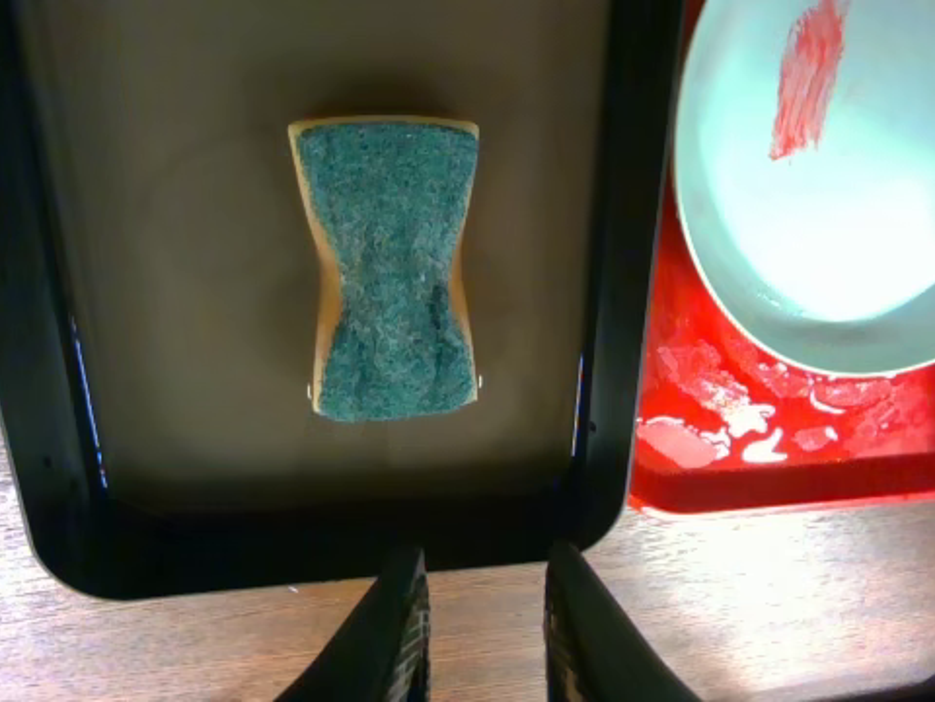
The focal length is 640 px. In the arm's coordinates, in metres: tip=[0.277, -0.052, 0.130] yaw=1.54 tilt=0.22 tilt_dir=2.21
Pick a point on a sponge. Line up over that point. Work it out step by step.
Sponge: at (384, 166)
Going straight down, the gripper lands at: (428, 351)
Error right in the picture: about -0.012 m
Error up in the picture: about 0.055 m
Picture right, in the arm's axes = (cos(yaw), sin(yaw)) = (cos(1.54), sin(1.54)) = (0.031, 1.000)
Picture up, in the arm's axes = (-sin(yaw), cos(yaw)) = (-1.000, 0.031)
Move = error right * picture right + error up * picture up = -0.012 * (0.031, 1.000) + 0.055 * (-1.000, 0.031) = (-0.055, -0.010) m
Goal = tip + move = (0.277, -0.052) + (-0.055, -0.010) = (0.222, -0.062) m
Distance to move = sqrt((-0.055)^2 + (-0.010)^2) = 0.056 m
Lined up to begin with (within 0.02 m)? 0.056 >= 0.02, so no
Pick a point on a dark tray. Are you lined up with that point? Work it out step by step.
Dark tray: at (129, 543)
Going straight down, the gripper lands at: (428, 351)
Error right in the picture: about -0.103 m
Error up in the picture: about -0.070 m
Picture right, in the arm's axes = (cos(yaw), sin(yaw)) = (cos(1.54), sin(1.54)) = (0.031, 1.000)
Picture up, in the arm's axes = (-sin(yaw), cos(yaw)) = (-1.000, 0.031)
Move = error right * picture right + error up * picture up = -0.103 * (0.031, 1.000) + (-0.070) * (-1.000, 0.031) = (0.067, -0.105) m
Goal = tip + move = (0.277, -0.052) + (0.067, -0.105) = (0.344, -0.157) m
Distance to move = sqrt(0.067^2 + (-0.105)^2) = 0.125 m
Lined up (within 0.02 m)? 0.125 >= 0.02, so no
